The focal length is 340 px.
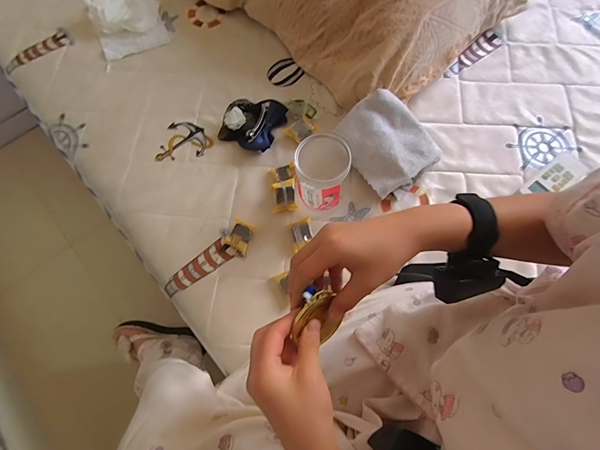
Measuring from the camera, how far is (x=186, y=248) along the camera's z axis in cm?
57.9

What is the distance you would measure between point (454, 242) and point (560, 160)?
1.548 ft

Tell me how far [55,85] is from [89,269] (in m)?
0.554

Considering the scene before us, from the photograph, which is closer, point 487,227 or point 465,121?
point 487,227

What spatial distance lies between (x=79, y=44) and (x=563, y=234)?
0.921 metres

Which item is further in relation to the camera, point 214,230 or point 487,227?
point 214,230

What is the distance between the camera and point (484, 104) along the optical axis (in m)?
0.665

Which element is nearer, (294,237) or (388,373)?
(388,373)

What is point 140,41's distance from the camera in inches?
28.44

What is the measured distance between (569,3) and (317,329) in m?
0.937

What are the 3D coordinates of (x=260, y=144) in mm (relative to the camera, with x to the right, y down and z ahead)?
(-73, -148, 616)

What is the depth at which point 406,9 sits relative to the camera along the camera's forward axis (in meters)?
0.570

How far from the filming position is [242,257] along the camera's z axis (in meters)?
0.574

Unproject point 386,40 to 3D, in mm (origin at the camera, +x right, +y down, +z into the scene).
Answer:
(146, -312, 567)

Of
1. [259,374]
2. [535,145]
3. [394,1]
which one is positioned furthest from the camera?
[535,145]

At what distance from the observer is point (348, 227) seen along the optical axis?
1.010ft

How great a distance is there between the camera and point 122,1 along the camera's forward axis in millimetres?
735

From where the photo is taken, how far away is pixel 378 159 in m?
0.571

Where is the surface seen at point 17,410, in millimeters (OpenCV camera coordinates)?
(-698, 458, 827)

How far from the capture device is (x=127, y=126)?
2.154ft

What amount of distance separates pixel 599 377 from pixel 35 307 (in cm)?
121.0

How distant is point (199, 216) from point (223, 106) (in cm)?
23.9

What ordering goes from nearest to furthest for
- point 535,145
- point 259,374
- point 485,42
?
point 259,374 → point 535,145 → point 485,42
